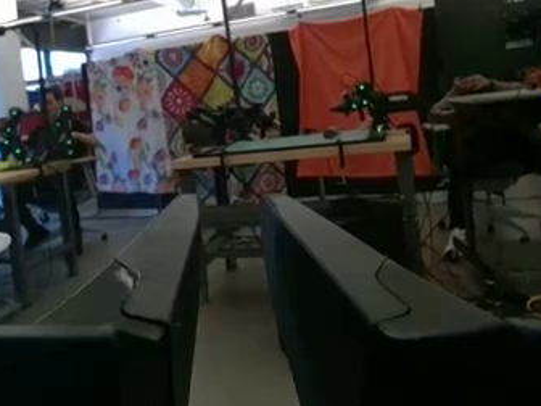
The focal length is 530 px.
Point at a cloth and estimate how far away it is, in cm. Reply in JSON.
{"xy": [129, 129], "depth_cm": 527.2}
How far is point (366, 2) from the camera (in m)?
4.74
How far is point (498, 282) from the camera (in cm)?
260.4
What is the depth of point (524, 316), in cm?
229.4
